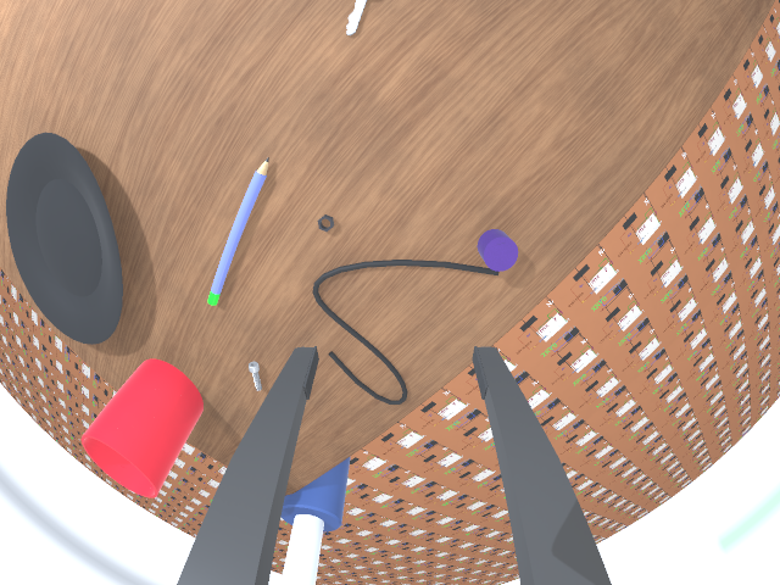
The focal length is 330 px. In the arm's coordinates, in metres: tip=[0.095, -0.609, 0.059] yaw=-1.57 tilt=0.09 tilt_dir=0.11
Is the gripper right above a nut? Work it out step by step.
Nut: at (326, 228)
Where the gripper would land: (397, 246)
Gap right in the picture: about -0.047 m
Gap up in the picture: about 0.014 m
Picture right, in the arm's axes = (cos(yaw), sin(yaw)) = (cos(-1.57), sin(-1.57)) = (0.001, -1.000)
Picture up, in the arm's axes = (-sin(yaw), cos(yaw)) = (1.000, 0.001)
Move = gap right * picture right + gap up * picture up = -0.047 * (0.001, -1.000) + 0.014 * (1.000, 0.001) = (0.014, 0.047) m
New position = tip + move = (0.095, -0.609) + (0.014, 0.047) = (0.109, -0.562) m
Length of the move = sqrt(0.014^2 + 0.047^2) = 0.049 m
Lined up (within 0.02 m)? 0.049 >= 0.02, so no
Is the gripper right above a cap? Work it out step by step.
Cap: at (497, 250)
Where the gripper would land: (397, 246)
Gap right in the picture: about 0.064 m
Gap up in the picture: about 0.004 m
Picture right, in the arm's axes = (cos(yaw), sin(yaw)) = (cos(-1.57), sin(-1.57)) = (0.001, -1.000)
Picture up, in the arm's axes = (-sin(yaw), cos(yaw)) = (1.000, 0.001)
Move = gap right * picture right + gap up * picture up = 0.064 * (0.001, -1.000) + 0.004 * (1.000, 0.001) = (0.004, -0.064) m
New position = tip + move = (0.095, -0.609) + (0.004, -0.064) = (0.099, -0.673) m
Length of the move = sqrt(0.004^2 + (-0.064)^2) = 0.064 m
Lined up (within 0.02 m)? 0.064 >= 0.02, so no
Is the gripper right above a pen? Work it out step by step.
Pen: at (238, 232)
Where the gripper would land: (397, 246)
Gap right in the picture: about -0.111 m
Gap up in the picture: about 0.016 m
Picture right, in the arm's axes = (cos(yaw), sin(yaw)) = (cos(-1.57), sin(-1.57)) = (0.001, -1.000)
Picture up, in the arm's axes = (-sin(yaw), cos(yaw)) = (1.000, 0.001)
Move = gap right * picture right + gap up * picture up = -0.111 * (0.001, -1.000) + 0.016 * (1.000, 0.001) = (0.016, 0.111) m
New position = tip + move = (0.095, -0.609) + (0.016, 0.111) = (0.111, -0.498) m
Length of the move = sqrt(0.016^2 + 0.111^2) = 0.112 m
Lined up (within 0.02 m)? 0.112 >= 0.02, so no
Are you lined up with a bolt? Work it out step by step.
Bolt: at (255, 374)
Where the gripper would land: (397, 246)
Gap right in the picture: about -0.125 m
Gap up in the picture: about -0.112 m
Picture right, in the arm's axes = (cos(yaw), sin(yaw)) = (cos(-1.57), sin(-1.57)) = (0.001, -1.000)
Picture up, in the arm's axes = (-sin(yaw), cos(yaw)) = (1.000, 0.001)
Move = gap right * picture right + gap up * picture up = -0.125 * (0.001, -1.000) + (-0.112) * (1.000, 0.001) = (-0.112, 0.125) m
New position = tip + move = (0.095, -0.609) + (-0.112, 0.125) = (-0.017, -0.484) m
Length of the move = sqrt((-0.112)^2 + 0.125^2) = 0.168 m
Lined up (within 0.02 m)? 0.168 >= 0.02, so no
